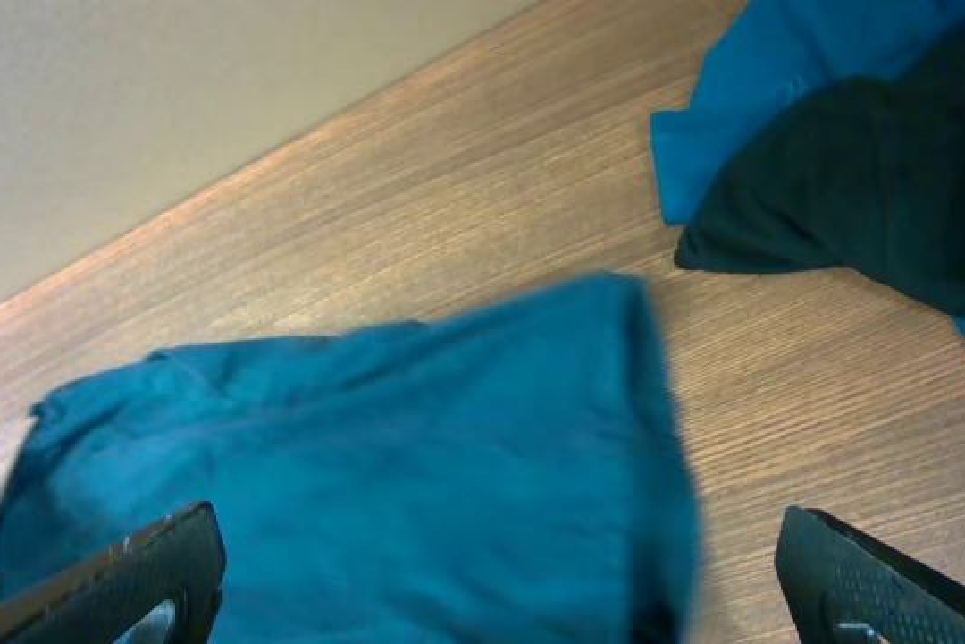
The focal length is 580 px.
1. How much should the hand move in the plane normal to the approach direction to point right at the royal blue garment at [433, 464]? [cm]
Left: 4.8 centimetres, then down: 14.5 centimetres.
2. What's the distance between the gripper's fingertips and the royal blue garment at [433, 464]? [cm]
25.2 centimetres.
